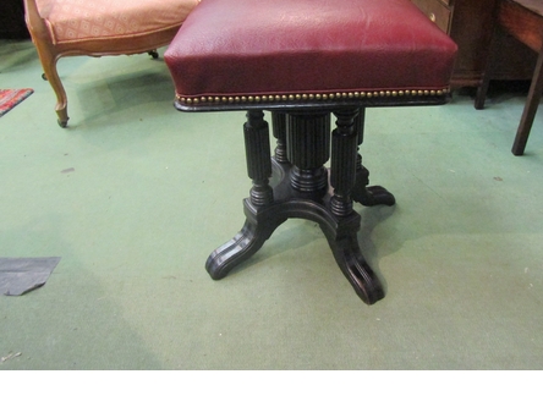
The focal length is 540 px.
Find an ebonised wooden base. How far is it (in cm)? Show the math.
Pixel: (306, 190)
Endpoints: (299, 111), (367, 302)
Size in the image = √((367 - 299)² + (302 - 111)²) = 203 px
Physical size ≈ 37.5 cm
Depth = focal length · physical size / size in the image = 540 · 37.5 / 203 = 99.8 cm
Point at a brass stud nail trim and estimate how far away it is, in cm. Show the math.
Pixel: (313, 97)
Endpoints: (176, 99), (448, 92)
Size in the image = √((448 - 176)² + (99 - 92)²) = 272 px
Physical size ≈ 37.8 cm
Depth = focal length · physical size / size in the image = 540 · 37.8 / 272 = 75.0 cm
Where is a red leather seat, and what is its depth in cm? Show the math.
Pixel: (307, 48)
Endpoints: (165, 53), (454, 45)
Size in the image = √((454 - 165)² + (53 - 45)²) = 289 px
Physical size ≈ 39.4 cm
Depth = focal length · physical size / size in the image = 540 · 39.4 / 289 = 73.6 cm
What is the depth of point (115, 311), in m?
0.960
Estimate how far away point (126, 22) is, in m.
1.436
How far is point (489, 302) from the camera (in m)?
0.968
